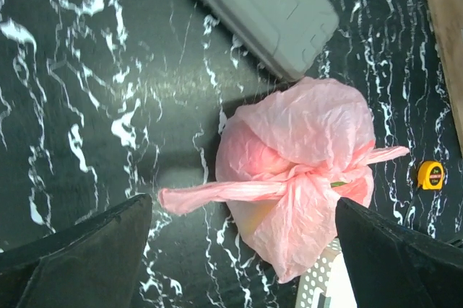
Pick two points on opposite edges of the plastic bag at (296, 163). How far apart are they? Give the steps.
Physical span: about 22.4 cm
Edge pixels: (237, 226), (361, 95)
Span in the image = sqrt((361 - 237)^2 + (226 - 95)^2) = 180 px
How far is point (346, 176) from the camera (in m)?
0.376
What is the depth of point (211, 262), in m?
0.443
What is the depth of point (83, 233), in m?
0.093
